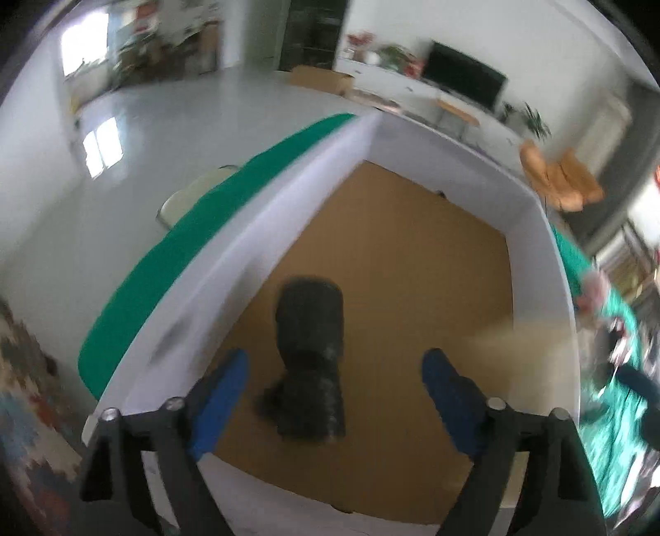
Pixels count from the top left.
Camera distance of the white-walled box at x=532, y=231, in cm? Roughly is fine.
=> around 29 cm
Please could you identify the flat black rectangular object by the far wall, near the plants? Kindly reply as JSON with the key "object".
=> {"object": "television"}
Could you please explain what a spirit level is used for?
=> A spirit level is used to check whether a surface is perfectly horizontal or vertical.
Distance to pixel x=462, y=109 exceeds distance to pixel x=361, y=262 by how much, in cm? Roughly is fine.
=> around 164 cm
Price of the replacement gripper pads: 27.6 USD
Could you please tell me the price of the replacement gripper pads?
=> 27.6 USD
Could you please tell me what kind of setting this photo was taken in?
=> An indoor living space
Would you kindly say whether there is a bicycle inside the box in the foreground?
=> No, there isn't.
